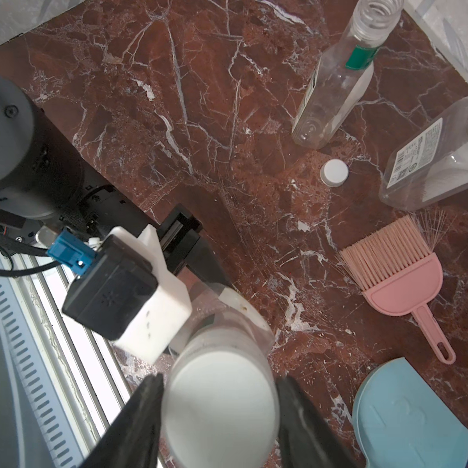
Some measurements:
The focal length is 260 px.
Operator: With the gripper fixed, is moving the blue dustpan to the right what it would take to align them? (yes/no)
Robot: No.
Operator: is the white bottle cap at (333, 172) left of the gripper? (yes/no)
Robot: No.
Operator: Would a 200 mm advance of the gripper leave its fingertips short of the spot where they're even with the blue dustpan? (yes/no)
Robot: No.
Operator: Measured from the white bottle cap at (333, 172), is the blue dustpan up or down in the camera frame?
Robot: Down.
